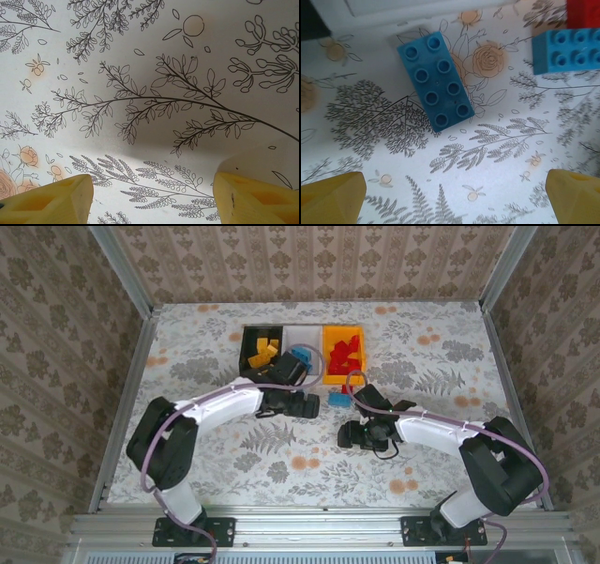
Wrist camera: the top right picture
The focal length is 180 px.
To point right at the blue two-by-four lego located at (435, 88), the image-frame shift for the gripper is up.
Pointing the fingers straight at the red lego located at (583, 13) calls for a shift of 0.100 m right and 0.080 m up.
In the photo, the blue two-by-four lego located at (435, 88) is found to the left of the gripper.
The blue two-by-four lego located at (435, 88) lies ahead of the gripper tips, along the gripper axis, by 0.049 m.
